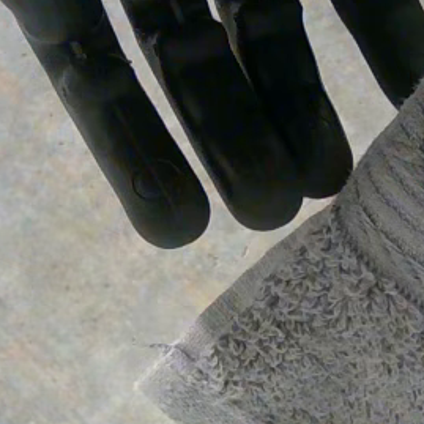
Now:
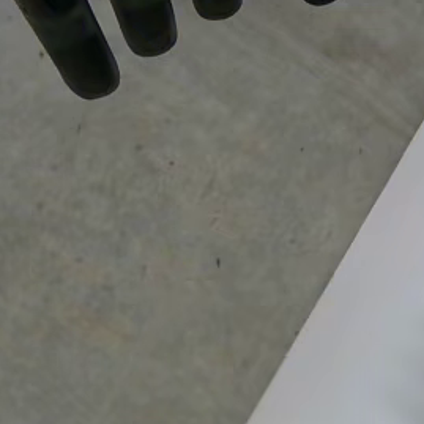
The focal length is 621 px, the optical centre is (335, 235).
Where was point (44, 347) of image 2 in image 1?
[148, 292]
